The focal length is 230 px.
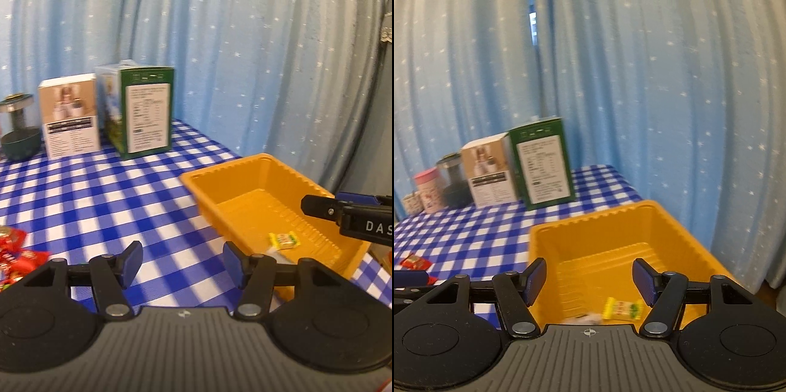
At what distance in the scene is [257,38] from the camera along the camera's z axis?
68.2cm

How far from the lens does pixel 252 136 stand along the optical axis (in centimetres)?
98.1

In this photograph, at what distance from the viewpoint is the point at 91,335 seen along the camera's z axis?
1.82 inches

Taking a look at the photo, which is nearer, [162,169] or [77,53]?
[162,169]

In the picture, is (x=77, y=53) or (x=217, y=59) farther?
(x=217, y=59)

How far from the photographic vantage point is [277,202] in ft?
1.369

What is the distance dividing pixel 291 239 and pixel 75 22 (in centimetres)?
87.7

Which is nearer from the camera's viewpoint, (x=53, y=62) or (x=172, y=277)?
(x=172, y=277)

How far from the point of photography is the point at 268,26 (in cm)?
67.7

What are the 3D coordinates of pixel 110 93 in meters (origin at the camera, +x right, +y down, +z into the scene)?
(-0.181, -0.222, 0.425)

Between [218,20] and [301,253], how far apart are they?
768 mm

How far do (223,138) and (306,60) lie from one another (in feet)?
1.727

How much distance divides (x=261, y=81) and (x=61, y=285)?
96.8cm

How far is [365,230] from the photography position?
0.423 feet

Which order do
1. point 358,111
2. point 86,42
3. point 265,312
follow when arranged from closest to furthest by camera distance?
point 265,312
point 86,42
point 358,111

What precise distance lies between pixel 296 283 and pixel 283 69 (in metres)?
0.997

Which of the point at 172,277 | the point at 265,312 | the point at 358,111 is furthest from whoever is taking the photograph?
the point at 358,111

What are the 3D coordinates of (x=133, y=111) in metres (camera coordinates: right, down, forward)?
(-0.126, -0.174, 0.426)

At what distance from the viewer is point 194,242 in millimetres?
317

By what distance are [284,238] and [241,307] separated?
0.955 feet

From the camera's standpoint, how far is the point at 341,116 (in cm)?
93.1

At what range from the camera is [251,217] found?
0.376m

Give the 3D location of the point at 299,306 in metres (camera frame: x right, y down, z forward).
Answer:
(0.033, 0.034, 0.059)
